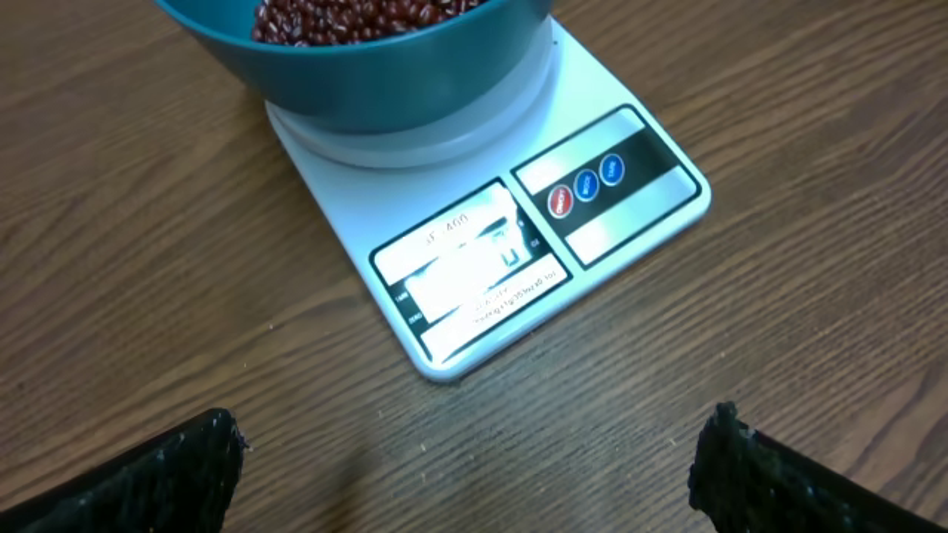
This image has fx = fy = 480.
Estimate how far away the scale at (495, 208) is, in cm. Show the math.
Physical size ≈ 15.1 cm
Edges: (346, 250), (621, 84)
Apparent size = √((621 − 346)² + (250 − 84)²) = 321 px
Distance from the camera = focal length × physical size ÷ apparent size = 480 × 15.1 ÷ 321 = 22.6 cm
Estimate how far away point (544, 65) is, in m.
0.222
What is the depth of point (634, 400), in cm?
19.5
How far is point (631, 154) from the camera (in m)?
0.219
